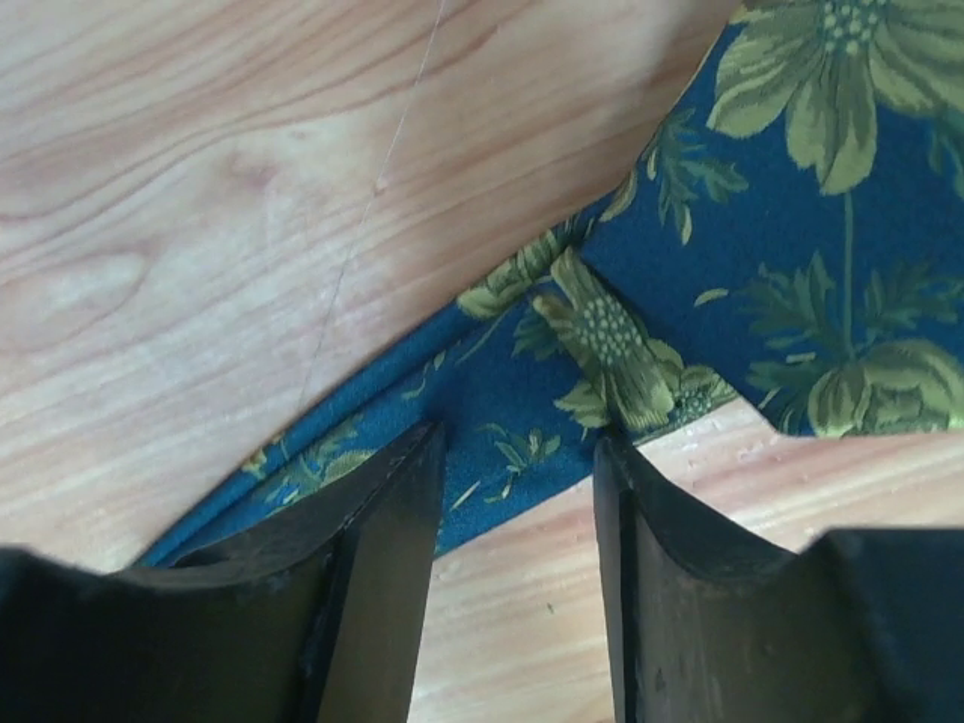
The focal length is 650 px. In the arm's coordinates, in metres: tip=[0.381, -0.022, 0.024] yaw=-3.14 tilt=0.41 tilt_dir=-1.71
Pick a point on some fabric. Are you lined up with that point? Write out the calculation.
Fabric: at (878, 252)
Where the gripper would land: (515, 435)
Error right in the picture ≈ 0.061 m
Error up in the picture ≈ 0.050 m
Picture right, in the arm's axes = (cos(yaw), sin(yaw)) = (cos(-3.14), sin(-3.14)) = (-1.000, -0.002)
Picture up, in the arm's axes = (-sin(yaw), cos(yaw)) = (0.002, -1.000)
Move = error right · picture right + error up · picture up = 0.061 · (-1.000, -0.002) + 0.050 · (0.002, -1.000) = (-0.061, -0.050) m
Goal = tip + move = (0.381, -0.022) + (-0.061, -0.050) = (0.320, -0.072) m
Distance to move = √((-0.061)² + (-0.050)²) = 0.079 m
Lined up (within 0.02 m)? 0.079 ≥ 0.02, so no
